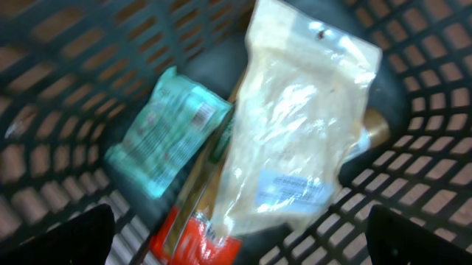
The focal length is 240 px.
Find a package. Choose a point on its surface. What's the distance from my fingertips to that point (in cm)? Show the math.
Where the fingertips would meet: at (234, 218), depth ~ 9.5 cm
Package: at (313, 66), depth ~ 24.2 cm
Ahead = object depth - fingertip depth = 24.2 - 9.5 = 14.7 cm
Right of the fingertips ~ 7.9 cm
Down from the fingertips ~ -10.1 cm
Distance = sqrt(ahead**2 + right**2 + down**2) = sqrt(14.7**2 + 7.9**2 + (-10.1)**2) = 19.5 cm
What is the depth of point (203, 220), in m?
0.241
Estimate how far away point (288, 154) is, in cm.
23.0
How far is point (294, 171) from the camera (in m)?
0.232
